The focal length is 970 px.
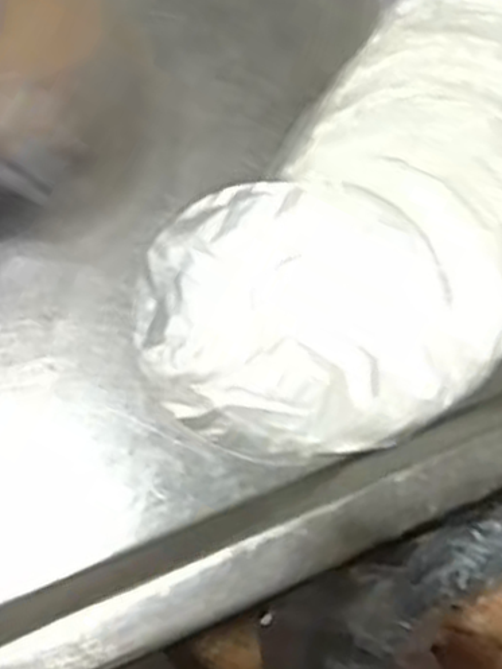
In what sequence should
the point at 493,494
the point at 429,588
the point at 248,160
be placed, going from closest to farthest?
the point at 429,588, the point at 493,494, the point at 248,160

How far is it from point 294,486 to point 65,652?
117 mm

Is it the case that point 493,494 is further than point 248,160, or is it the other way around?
point 248,160

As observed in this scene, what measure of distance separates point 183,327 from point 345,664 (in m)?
0.157

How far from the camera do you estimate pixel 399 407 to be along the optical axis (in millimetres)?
446

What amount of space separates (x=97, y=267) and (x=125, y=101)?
0.085m

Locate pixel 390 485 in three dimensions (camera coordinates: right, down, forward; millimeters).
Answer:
(58, 62, 421)

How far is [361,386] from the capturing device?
1.471 feet

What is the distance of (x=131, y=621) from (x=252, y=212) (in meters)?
0.189

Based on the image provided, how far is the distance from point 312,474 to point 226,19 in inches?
9.27

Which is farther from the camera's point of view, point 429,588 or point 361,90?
point 361,90

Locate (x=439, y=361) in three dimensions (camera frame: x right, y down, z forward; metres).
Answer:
(0.085, 0.011, 0.450)

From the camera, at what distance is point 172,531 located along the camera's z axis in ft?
1.419

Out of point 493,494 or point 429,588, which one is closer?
point 429,588

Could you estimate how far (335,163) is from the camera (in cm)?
46.1

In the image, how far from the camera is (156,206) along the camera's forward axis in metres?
0.467

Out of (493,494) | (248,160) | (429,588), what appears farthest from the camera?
(248,160)

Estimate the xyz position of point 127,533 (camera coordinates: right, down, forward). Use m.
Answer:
(-0.054, 0.085, 0.432)

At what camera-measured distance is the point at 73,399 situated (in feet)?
1.461

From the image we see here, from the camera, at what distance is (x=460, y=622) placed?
2.035 feet

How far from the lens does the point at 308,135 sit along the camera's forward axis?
1.529 ft

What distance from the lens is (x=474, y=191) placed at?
0.456 metres

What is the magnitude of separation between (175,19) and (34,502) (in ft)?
0.816
